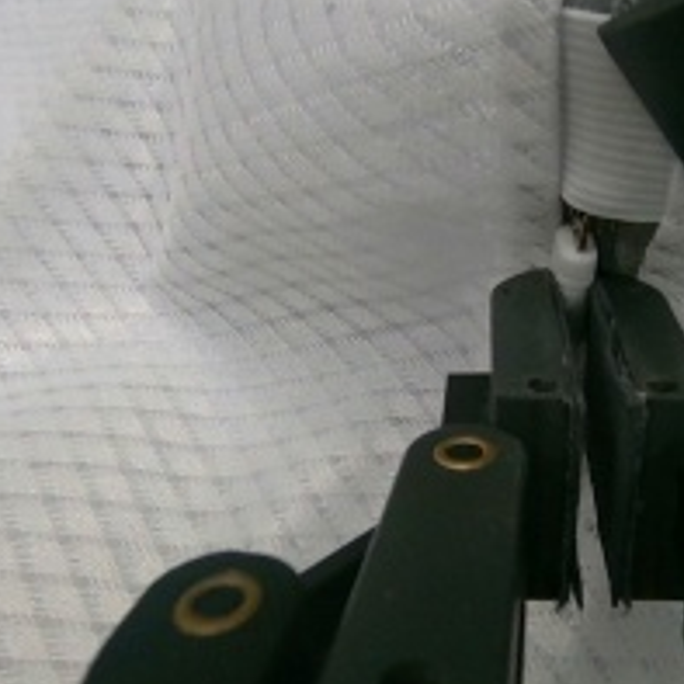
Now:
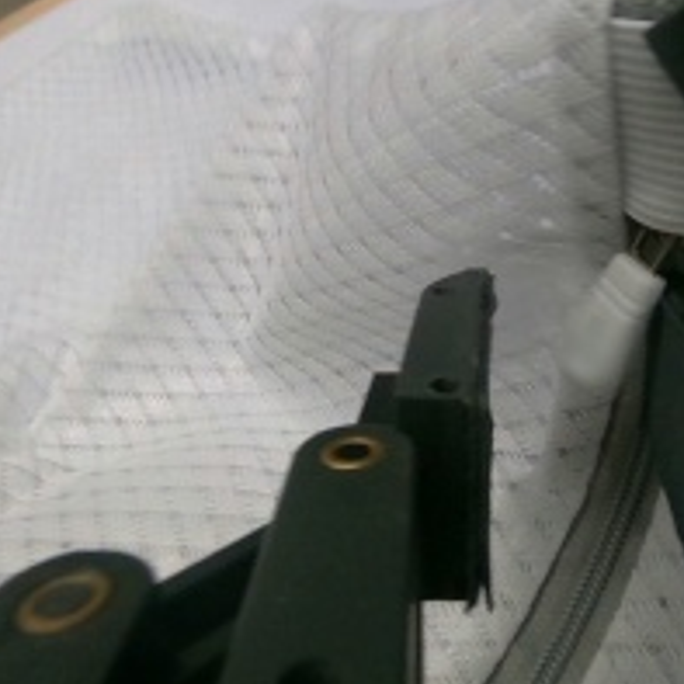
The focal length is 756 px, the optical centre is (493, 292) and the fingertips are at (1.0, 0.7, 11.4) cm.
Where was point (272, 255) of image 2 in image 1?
[151, 192]
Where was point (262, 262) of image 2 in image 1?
[137, 198]
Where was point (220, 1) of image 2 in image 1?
out of view
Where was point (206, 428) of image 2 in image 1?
[74, 384]
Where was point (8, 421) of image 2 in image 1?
out of view
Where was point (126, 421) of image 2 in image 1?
out of view
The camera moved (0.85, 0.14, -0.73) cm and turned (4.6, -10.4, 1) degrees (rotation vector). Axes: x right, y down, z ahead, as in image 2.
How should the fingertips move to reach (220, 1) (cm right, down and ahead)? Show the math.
Match in image 1: out of view, so can't triangulate
Estimated depth ≈ 30.4 cm
Right of the camera ≈ -11.1 cm
Down from the camera ≈ -11.8 cm
From the fingertips = (right, down, depth) - fingertips = (-11.1, -11.8, 30.4) - (1.0, 0.7, 11.4) = (-12.1, -12.5, 19.0) cm
Would the fingertips close on that exact spot? no
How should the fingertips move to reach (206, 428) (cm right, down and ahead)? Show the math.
Match in image 1: (74, 384)
Lens distortion: small
Corrected for the turn = (74, 384) rotated by (-4.6, 10.4, -1) degrees = (237, 443)
Parallax in x = 237 - 206 = 31 px
Pixels from centre = 237 - 493 = -256 px
Depth = (focal length · move right - pixels from centre · move ahead) / parallax = (756 · 0.85 - (-256) · (-0.73)) / 31 = (642.6 - 186.88) / 31 = 455.72 / 31 = 14.7 cm
Right of the camera = (x - centre x) · depth / focal length = (206 - 493) · 14.7 / 756 = -5.6 cm
Down from the camera = (y - centre y) · depth / focal length = (428 - 292) · 14.7 / 756 = 2.6 cm
From the fingertips = (right, down, depth) - fingertips = (-5.6, 2.6, 14.7) - (1.0, 0.7, 11.4) = (-6.6, 1.9, 3.3) cm
Would the fingertips close on that exact spot? no
